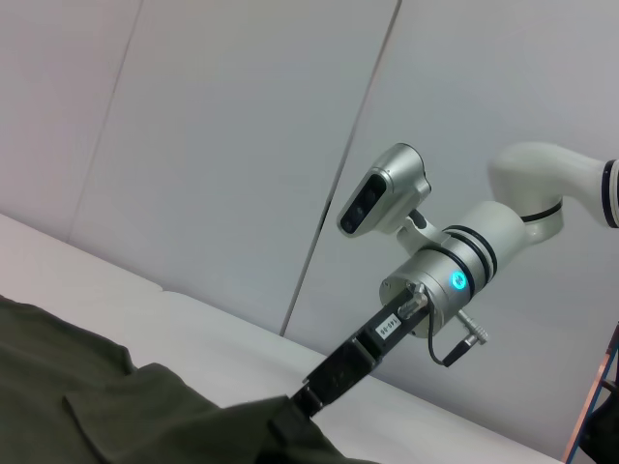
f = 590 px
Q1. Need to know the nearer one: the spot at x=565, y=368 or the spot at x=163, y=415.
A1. The spot at x=163, y=415.

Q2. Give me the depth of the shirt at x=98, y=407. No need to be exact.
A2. 17 inches.

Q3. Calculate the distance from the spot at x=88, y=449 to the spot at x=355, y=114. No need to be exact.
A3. 23 inches.

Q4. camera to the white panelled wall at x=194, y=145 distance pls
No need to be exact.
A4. 35 inches.

